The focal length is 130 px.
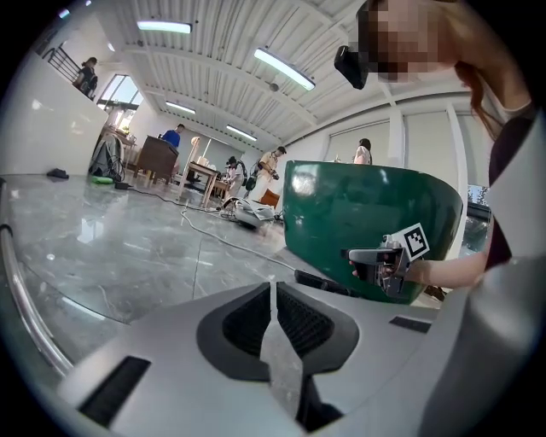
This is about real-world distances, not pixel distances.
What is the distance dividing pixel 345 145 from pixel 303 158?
1195 mm

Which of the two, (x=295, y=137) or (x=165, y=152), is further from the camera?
(x=295, y=137)

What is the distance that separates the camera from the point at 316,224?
65.3 centimetres

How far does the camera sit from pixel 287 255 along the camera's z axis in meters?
0.718

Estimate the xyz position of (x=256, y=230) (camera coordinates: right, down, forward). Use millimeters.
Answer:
(-135, 95, 1103)

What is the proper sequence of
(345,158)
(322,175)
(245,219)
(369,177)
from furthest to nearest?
(345,158) → (245,219) → (322,175) → (369,177)

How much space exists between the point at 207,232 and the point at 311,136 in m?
3.875

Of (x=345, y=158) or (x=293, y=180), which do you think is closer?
(x=293, y=180)

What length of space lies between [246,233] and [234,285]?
59.4 centimetres

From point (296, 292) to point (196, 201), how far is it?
1809 millimetres

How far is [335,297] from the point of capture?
0.074 m

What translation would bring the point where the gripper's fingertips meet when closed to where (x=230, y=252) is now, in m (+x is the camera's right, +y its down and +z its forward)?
(-0.173, 0.076, 0.384)

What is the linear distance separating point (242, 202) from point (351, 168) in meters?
0.787

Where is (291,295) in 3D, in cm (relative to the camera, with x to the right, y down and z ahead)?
(1.4, 5.6, 8.7)

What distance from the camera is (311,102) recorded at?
233.5cm

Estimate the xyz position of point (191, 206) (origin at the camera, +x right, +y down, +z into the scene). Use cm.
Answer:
(-75.3, -12.9, 109.2)

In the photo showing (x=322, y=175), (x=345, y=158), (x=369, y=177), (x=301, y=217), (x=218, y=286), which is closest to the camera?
(x=218, y=286)

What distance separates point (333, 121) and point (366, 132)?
868mm

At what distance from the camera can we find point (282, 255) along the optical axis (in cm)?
68.9

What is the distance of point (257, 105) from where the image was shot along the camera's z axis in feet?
9.801

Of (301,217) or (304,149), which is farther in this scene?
(304,149)

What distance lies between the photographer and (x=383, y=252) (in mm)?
193

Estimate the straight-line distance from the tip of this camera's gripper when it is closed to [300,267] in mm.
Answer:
525

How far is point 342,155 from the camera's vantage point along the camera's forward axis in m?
2.409

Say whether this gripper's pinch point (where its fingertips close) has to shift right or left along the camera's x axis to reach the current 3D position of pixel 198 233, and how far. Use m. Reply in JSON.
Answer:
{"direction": "left", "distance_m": 0.351}

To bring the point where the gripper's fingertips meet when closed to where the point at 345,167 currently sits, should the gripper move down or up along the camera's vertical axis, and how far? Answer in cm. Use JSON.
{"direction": "up", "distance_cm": 30.1}

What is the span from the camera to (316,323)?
66 mm
